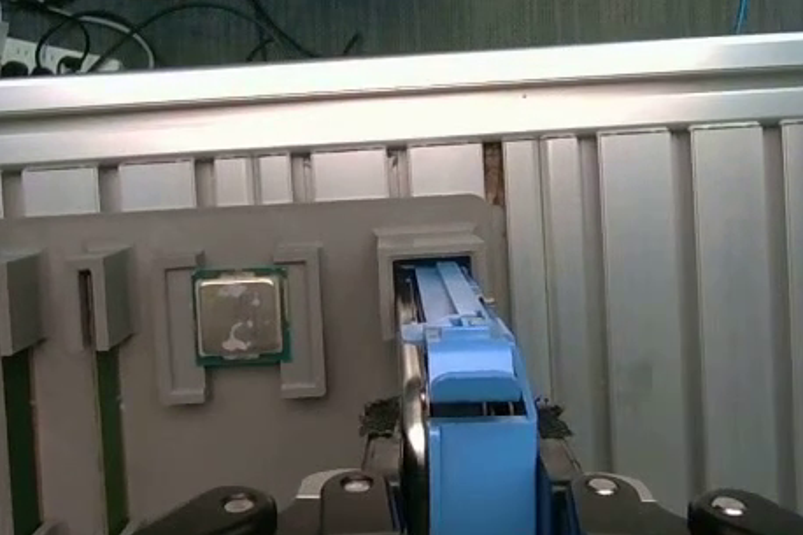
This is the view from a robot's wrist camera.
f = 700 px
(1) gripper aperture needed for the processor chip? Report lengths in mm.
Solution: 35 mm.
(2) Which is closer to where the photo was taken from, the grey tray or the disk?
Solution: The disk.
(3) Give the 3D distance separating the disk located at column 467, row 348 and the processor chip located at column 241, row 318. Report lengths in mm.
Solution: 150 mm.
